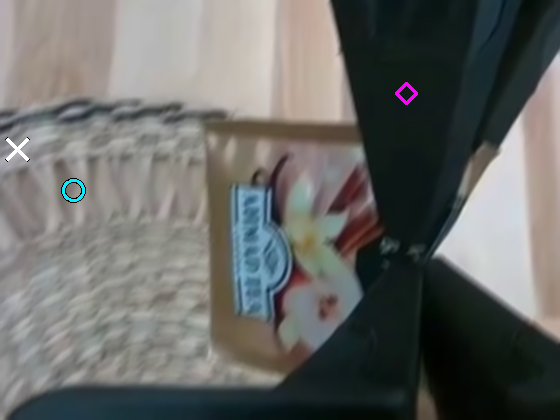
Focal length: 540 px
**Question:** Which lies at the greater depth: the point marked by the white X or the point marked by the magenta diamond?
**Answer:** The point marked by the white X is further.

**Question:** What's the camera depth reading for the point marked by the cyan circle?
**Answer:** The point marked by the cyan circle sits about 27.7 centimeters away.

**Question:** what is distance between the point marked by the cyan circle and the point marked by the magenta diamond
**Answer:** Straight line: 21.6 centimeters.

